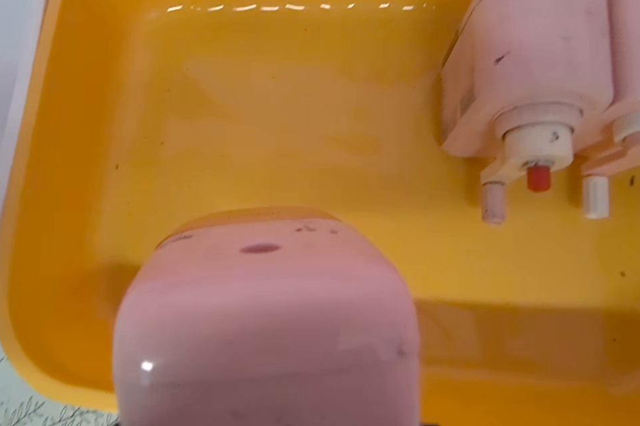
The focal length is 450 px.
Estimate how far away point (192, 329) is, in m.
0.070
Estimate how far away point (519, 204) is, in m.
0.260
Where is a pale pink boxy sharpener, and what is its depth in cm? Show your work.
Location: (265, 355)
Edges: (120, 411), (418, 409)
Apparent span = √((418 - 120)² + (411 - 409)²) = 298 px
Physical span ≈ 4.9 cm
Depth = focal length × physical span / apparent span = 450 × 4.9 / 298 = 7.4 cm
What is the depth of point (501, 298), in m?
0.251
